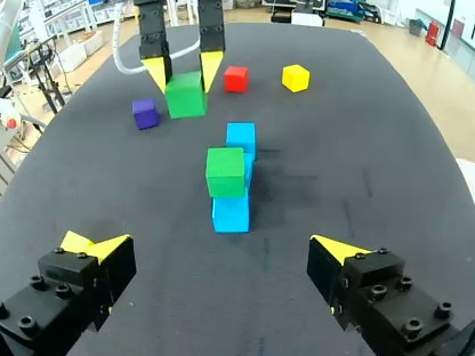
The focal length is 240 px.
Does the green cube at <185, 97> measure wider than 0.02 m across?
yes
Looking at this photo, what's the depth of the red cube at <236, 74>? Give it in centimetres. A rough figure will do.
34 cm
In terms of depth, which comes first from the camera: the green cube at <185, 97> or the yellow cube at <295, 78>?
the green cube
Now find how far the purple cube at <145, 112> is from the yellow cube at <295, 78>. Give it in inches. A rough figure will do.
9 in
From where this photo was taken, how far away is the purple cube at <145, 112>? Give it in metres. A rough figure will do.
0.30 m
